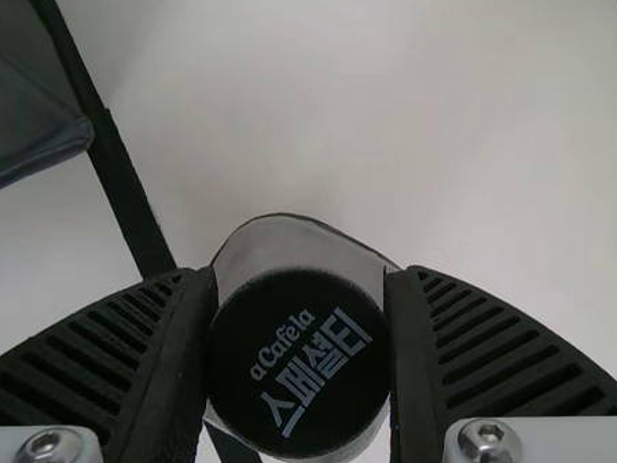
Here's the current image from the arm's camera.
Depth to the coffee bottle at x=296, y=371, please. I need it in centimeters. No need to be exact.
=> Close to 10 centimeters.
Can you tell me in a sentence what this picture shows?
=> A robot gripper with two black ribbed fingers is closed around a bottle with a black cap, seen from above over a pale surface.
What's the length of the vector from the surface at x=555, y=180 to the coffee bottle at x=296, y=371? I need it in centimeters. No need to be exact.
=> 25 centimeters
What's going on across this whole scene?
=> Looking down from above, two dark ribbed gripper fingers hold a bottle whose round black cap carries white lettering. Beneath it is a plain, pale surface crossed by a black strip on the left. Part of a dark grey object pokes in at the upper left corner.
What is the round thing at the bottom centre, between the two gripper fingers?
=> A bottle with a black cap
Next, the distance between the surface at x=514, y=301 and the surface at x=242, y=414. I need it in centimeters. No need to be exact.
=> 22 centimeters or so.
